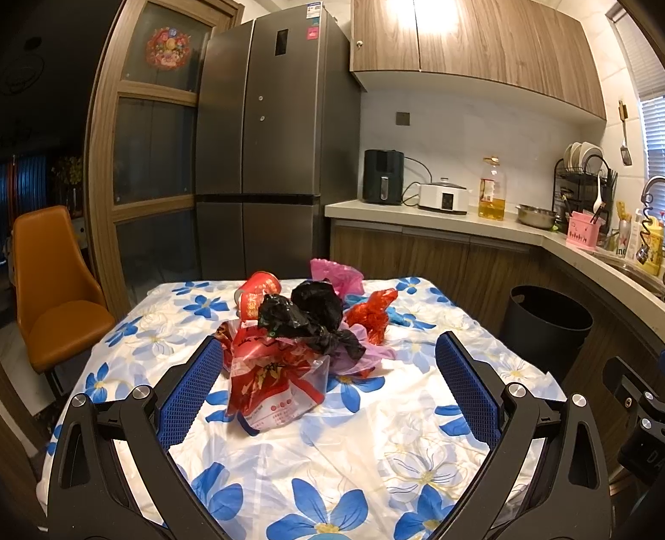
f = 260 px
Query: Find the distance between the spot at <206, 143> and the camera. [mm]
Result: Looks like 1105 millimetres.
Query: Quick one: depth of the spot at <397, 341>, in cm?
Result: Close to 42.2 centimetres.
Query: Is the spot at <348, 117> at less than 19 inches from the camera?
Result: No.
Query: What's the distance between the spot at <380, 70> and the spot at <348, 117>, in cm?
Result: They're about 32.4 centimetres apart.
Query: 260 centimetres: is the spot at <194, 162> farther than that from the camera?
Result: No.
